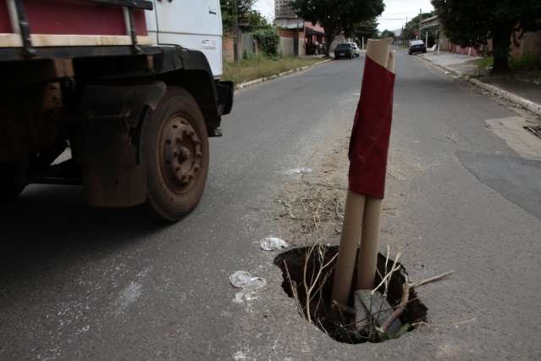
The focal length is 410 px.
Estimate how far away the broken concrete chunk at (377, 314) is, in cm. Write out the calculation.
Endpoints: (354, 320), (400, 320)
True size ≈ 25.8 cm
Size in pixels = 400 - 354 = 46 px
Distance from the camera = focal length × true size / size in pixels = 410 × 25.8 / 46 = 230.0 cm
